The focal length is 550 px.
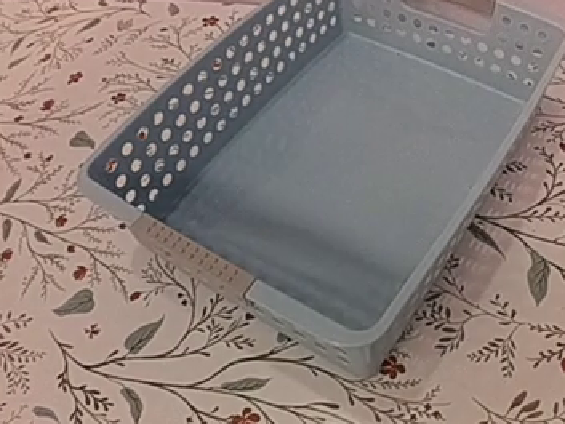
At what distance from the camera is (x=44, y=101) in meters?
0.504

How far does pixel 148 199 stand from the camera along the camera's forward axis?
370mm

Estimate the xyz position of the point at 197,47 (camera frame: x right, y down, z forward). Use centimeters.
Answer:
(-8.4, -15.9, 51.1)

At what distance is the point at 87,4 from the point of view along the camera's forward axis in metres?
0.606

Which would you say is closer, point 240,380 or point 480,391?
point 480,391

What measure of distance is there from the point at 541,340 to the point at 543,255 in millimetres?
62

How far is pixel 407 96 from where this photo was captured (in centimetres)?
43.1

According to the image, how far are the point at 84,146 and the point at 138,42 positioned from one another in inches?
5.59

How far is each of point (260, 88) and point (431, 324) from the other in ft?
0.741

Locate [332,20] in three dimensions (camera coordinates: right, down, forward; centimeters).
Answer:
(3.9, -16.9, 46.0)

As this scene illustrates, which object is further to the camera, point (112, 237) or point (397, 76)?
point (397, 76)

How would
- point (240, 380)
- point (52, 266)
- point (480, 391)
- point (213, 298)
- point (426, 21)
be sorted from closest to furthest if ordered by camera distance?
point (480, 391) → point (240, 380) → point (213, 298) → point (52, 266) → point (426, 21)

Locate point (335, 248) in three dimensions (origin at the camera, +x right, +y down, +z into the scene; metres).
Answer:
(0.035, 0.024, 0.355)

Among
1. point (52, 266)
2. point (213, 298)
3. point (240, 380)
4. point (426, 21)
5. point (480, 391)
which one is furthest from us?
point (426, 21)

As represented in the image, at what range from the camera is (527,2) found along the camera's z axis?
1.372 feet

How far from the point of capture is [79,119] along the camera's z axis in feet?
1.563

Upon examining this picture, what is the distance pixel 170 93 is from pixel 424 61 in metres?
0.225

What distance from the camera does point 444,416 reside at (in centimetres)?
28.1

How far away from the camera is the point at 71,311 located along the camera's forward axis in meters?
0.360

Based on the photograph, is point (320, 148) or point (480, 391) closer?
point (480, 391)

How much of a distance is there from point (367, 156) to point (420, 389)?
0.179m

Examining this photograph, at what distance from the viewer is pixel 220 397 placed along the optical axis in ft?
1.009

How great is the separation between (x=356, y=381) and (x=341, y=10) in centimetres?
32.2
